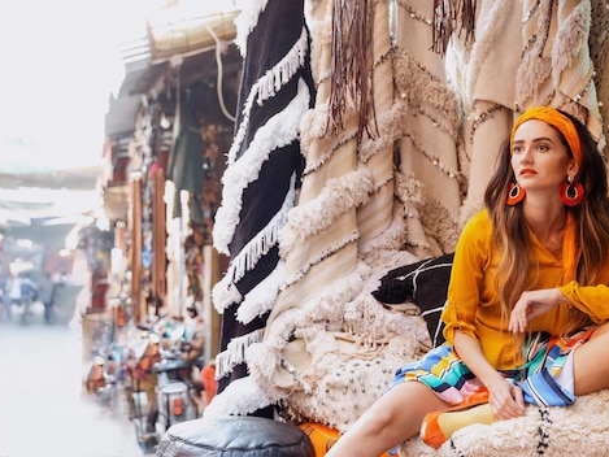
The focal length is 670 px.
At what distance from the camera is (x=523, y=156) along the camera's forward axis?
1562 mm

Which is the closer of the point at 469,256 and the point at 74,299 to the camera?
the point at 469,256

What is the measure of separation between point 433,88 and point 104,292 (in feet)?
5.04

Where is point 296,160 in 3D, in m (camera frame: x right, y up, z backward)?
(-0.03, 0.24, -2.42)

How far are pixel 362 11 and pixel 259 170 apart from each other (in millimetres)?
636

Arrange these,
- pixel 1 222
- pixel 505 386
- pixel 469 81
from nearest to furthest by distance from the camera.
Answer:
pixel 505 386
pixel 469 81
pixel 1 222

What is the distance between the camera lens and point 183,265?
9.60 ft

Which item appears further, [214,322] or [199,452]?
[214,322]

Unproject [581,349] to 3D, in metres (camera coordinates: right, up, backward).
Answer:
(0.62, -0.27, -1.49)

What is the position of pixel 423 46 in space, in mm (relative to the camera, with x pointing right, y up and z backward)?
(443, 677, -2486)

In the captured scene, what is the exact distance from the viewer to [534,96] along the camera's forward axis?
2.02 meters

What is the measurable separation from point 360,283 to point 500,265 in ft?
2.43

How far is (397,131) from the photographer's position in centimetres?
241

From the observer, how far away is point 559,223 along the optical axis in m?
1.62

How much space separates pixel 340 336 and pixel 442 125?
87 centimetres

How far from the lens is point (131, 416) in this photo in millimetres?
2780

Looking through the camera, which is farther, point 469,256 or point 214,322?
point 214,322

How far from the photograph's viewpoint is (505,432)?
142cm

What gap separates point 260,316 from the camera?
7.57ft

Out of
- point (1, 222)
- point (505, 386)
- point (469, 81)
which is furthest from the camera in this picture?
point (1, 222)

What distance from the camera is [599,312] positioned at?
1.48 metres

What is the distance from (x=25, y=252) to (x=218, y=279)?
773mm

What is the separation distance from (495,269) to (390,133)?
2.92 feet
